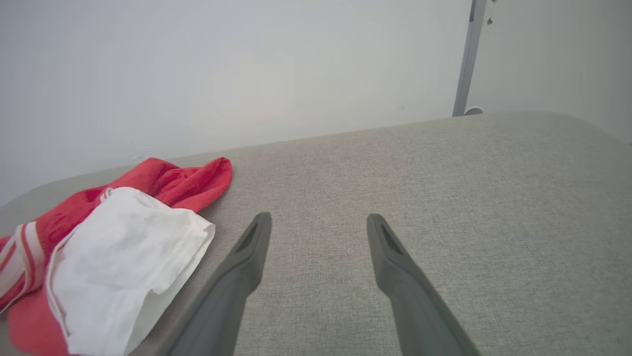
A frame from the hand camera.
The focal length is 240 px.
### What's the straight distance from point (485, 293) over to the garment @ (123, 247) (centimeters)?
27.7 cm

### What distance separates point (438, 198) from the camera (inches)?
9.5 in

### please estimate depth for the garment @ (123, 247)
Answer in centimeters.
19.1 cm

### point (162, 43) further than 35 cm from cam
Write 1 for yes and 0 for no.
1

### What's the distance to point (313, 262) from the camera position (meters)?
0.212 m

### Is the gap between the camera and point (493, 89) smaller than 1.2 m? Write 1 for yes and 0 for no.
1

